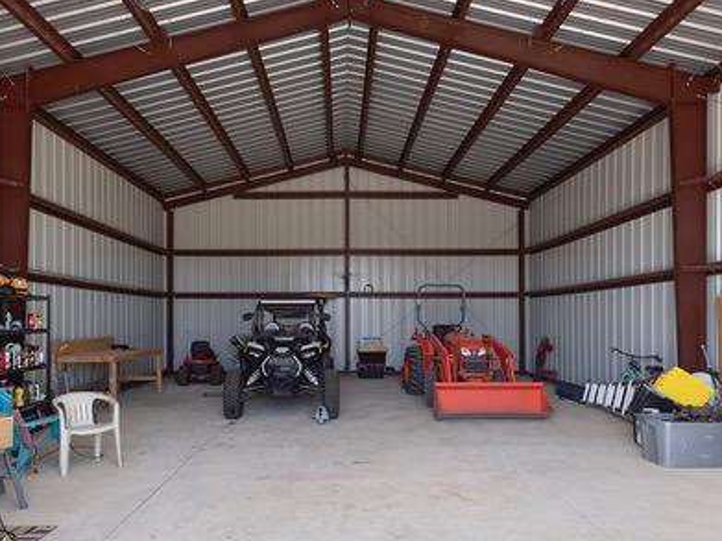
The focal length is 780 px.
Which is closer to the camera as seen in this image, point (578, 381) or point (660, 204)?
point (660, 204)

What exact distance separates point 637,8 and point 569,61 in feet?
4.46

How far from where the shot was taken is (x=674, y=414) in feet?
24.4

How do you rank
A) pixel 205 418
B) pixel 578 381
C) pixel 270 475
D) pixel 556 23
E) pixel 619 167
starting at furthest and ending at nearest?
pixel 578 381
pixel 619 167
pixel 205 418
pixel 556 23
pixel 270 475

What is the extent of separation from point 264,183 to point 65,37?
9.46m

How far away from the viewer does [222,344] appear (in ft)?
58.8

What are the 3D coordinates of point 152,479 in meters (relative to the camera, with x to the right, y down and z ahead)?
(-1.80, 1.80, 6.68)

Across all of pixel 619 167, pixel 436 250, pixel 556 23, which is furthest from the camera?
pixel 436 250

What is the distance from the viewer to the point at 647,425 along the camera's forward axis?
744cm

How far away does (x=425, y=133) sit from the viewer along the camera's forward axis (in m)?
14.8

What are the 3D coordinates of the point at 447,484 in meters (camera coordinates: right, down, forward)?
(0.71, 1.76, 6.45)

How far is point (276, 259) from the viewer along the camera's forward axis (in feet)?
59.2

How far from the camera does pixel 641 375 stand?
1106 centimetres

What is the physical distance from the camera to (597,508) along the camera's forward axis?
5675 mm

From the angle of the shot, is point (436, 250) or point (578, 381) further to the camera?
point (436, 250)

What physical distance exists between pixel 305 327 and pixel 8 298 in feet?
13.2

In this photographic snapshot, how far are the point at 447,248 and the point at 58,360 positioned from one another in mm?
9703

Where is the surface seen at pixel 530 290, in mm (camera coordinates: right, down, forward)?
(3843, 456, 17721)

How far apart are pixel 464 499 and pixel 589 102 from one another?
703 cm

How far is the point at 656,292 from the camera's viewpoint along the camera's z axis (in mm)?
10995

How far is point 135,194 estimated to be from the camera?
15568mm

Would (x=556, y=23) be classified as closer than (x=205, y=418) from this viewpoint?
Yes

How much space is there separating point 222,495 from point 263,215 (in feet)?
40.9
